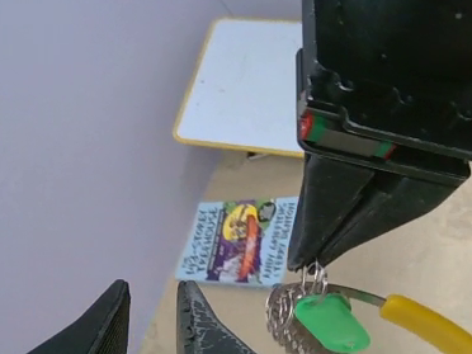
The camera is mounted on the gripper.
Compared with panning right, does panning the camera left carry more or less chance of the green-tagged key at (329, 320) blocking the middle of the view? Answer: less
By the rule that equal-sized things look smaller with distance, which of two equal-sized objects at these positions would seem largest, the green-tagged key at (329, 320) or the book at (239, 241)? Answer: the green-tagged key
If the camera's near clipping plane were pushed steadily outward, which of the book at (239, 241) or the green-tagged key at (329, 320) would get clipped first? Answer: the green-tagged key
